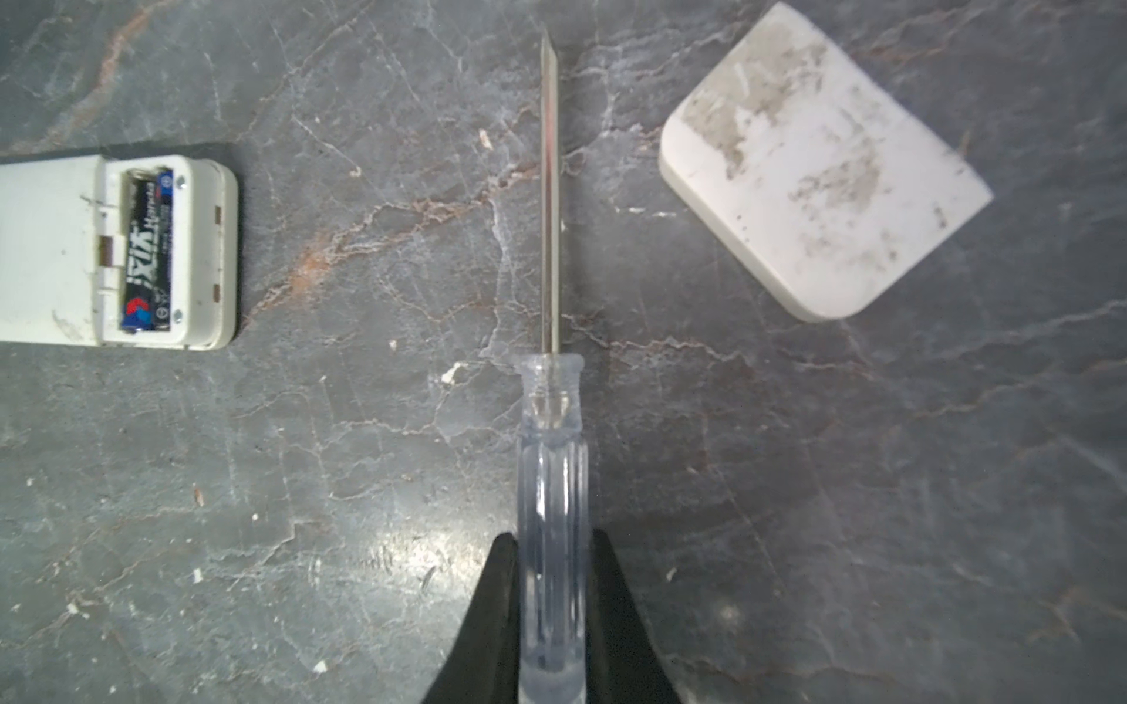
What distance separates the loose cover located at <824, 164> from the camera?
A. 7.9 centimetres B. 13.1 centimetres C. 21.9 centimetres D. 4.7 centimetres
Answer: A
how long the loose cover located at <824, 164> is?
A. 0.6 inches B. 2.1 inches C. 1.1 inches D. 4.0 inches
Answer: B
